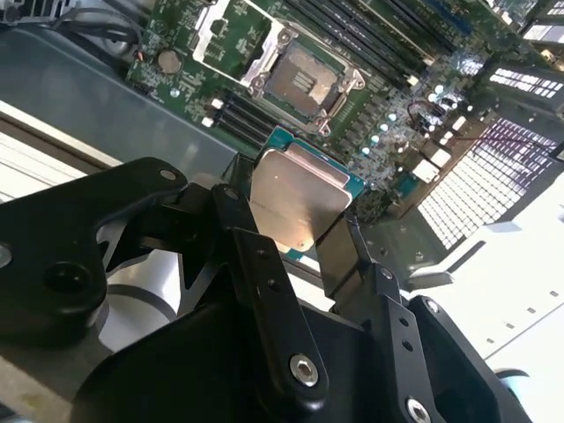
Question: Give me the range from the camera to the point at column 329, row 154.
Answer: 14.5in.

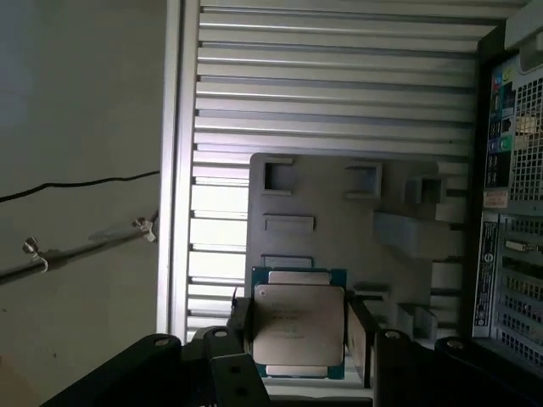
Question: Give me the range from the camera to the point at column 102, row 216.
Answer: 48.4in.

